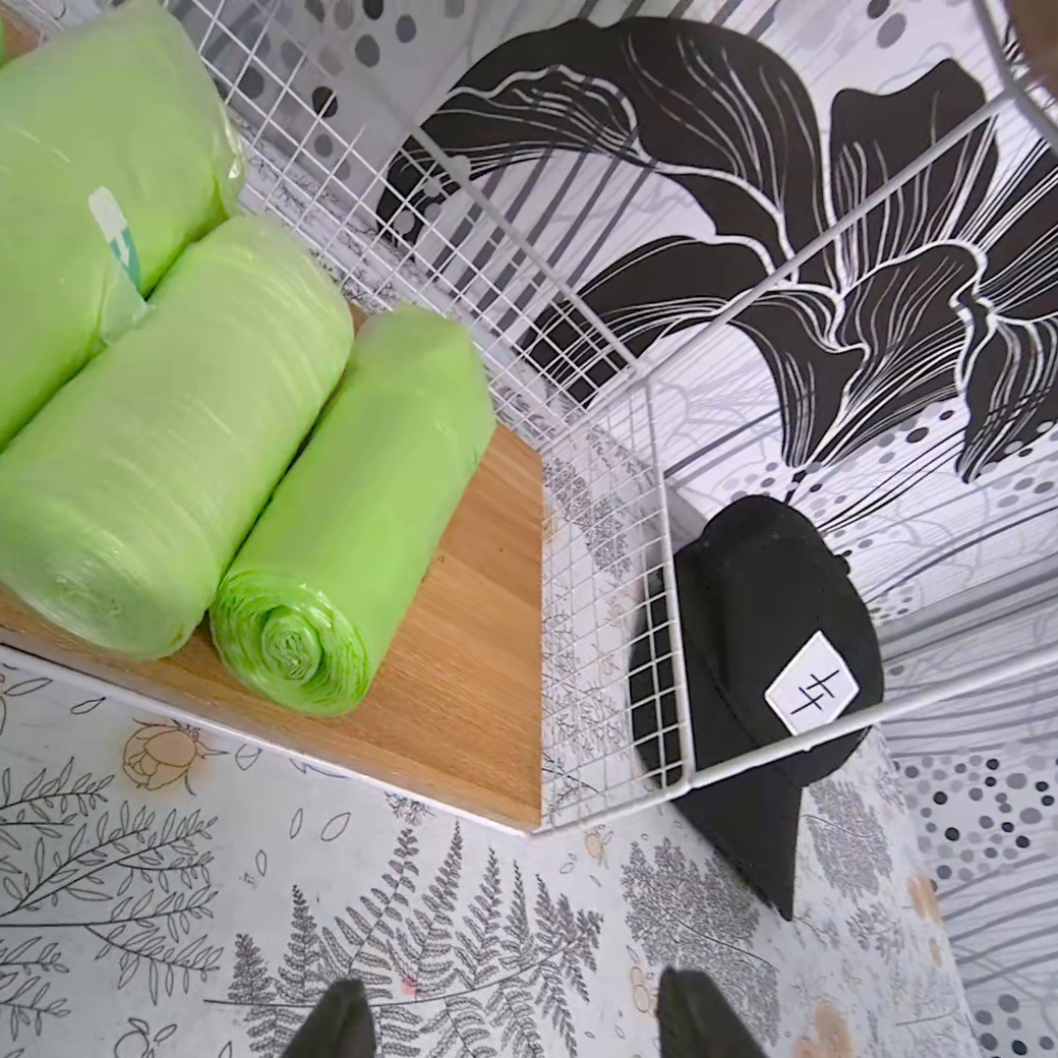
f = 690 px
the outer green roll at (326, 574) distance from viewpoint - 17.6 centimetres
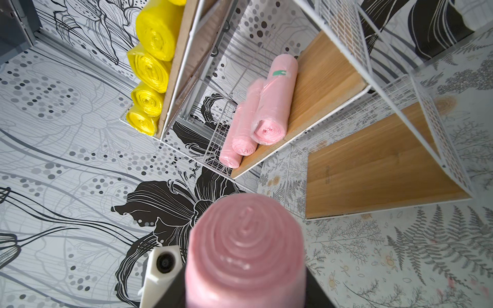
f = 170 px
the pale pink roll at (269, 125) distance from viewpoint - 24.4 centimetres
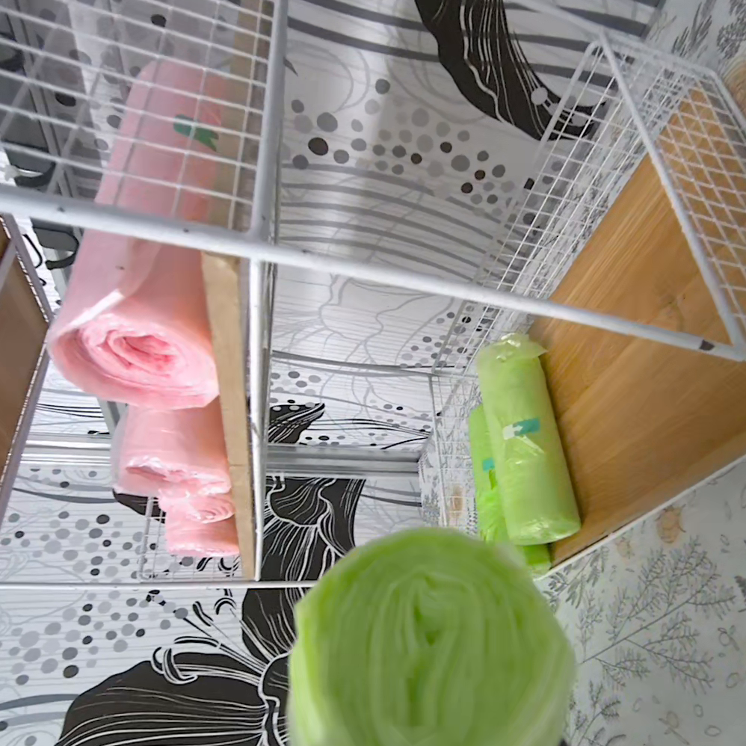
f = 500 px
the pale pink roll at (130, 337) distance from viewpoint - 17.2 centimetres
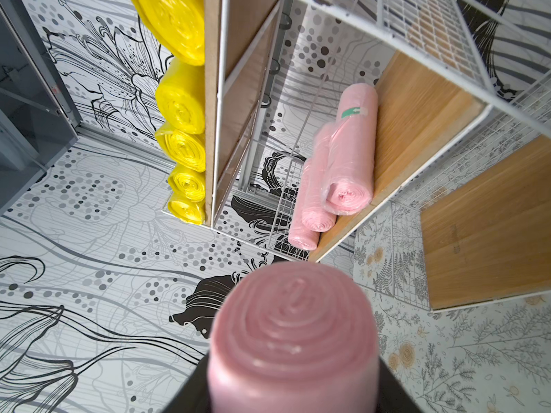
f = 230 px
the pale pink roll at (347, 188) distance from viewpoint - 23.0 centimetres
